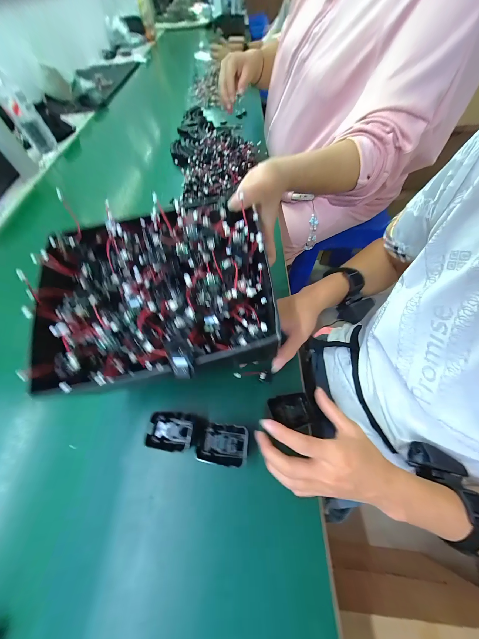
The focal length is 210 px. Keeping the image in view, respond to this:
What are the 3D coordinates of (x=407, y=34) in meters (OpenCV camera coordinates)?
(0.266, -0.450, 0.340)

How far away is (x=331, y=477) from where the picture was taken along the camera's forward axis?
23.0cm

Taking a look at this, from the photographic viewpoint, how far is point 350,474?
22.9 cm

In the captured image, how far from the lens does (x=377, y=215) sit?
0.72 m

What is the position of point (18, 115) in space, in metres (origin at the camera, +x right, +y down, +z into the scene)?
(-0.657, -0.607, 0.639)

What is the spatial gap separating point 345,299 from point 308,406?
0.609 ft

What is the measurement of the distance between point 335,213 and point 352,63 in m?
0.29

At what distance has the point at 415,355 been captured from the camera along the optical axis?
26.9cm

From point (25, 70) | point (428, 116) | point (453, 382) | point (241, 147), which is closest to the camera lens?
point (453, 382)

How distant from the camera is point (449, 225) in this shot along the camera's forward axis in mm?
212

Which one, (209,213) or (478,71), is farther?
(478,71)

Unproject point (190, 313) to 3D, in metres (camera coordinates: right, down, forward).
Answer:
(-0.047, -0.006, 0.208)

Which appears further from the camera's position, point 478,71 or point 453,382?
point 478,71

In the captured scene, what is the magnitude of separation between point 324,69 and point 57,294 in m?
0.68

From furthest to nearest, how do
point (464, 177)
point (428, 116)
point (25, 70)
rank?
point (25, 70)
point (428, 116)
point (464, 177)

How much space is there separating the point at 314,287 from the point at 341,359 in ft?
0.55

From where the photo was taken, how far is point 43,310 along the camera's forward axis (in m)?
0.21

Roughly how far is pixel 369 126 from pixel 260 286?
345 mm

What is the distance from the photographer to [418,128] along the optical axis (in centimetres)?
34.0

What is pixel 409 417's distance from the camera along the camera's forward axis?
307 mm

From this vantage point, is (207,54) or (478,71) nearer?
(478,71)

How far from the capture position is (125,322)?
9.22 inches

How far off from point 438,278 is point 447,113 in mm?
367
